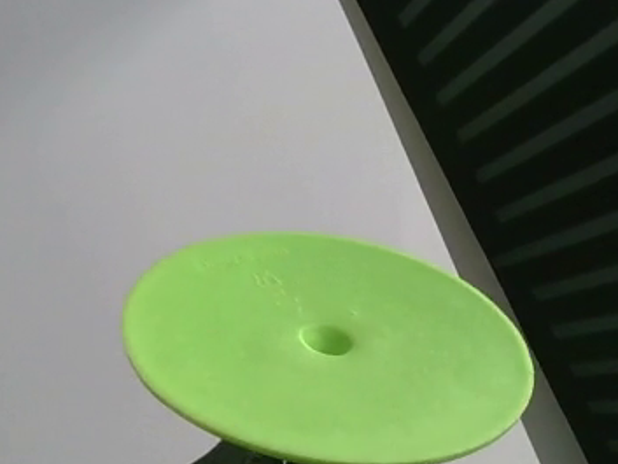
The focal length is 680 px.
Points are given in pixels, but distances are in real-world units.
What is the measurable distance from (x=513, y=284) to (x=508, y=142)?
0.514 m

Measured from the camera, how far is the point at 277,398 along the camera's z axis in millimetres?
103

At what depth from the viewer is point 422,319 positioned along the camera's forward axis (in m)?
0.126

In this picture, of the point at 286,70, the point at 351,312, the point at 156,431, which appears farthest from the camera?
the point at 286,70

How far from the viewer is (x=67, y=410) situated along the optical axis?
0.556 m

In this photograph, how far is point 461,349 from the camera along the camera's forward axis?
0.391 feet

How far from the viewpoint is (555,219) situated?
2.195 metres

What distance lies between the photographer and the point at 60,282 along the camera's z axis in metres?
0.581

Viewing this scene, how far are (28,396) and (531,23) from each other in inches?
74.88

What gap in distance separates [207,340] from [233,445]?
0.059 ft

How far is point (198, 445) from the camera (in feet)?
1.963

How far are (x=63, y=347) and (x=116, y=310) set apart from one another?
2.07 inches

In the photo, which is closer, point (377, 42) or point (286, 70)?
point (286, 70)

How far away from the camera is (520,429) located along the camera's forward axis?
0.762 m

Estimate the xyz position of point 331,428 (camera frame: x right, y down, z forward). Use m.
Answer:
(0.003, 0.029, 0.099)

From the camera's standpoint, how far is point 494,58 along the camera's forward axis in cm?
220.5

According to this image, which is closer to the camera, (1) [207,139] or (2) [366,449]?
(2) [366,449]

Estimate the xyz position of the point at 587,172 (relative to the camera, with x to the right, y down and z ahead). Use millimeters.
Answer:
(841, -179, 2024)

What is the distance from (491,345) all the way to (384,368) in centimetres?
2.2

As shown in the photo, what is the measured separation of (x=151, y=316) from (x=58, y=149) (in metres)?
0.535

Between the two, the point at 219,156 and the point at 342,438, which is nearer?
the point at 342,438

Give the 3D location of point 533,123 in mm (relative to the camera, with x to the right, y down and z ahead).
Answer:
(718, -345, 2171)

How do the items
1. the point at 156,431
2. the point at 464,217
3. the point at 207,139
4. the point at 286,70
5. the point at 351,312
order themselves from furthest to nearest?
1. the point at 464,217
2. the point at 286,70
3. the point at 207,139
4. the point at 156,431
5. the point at 351,312
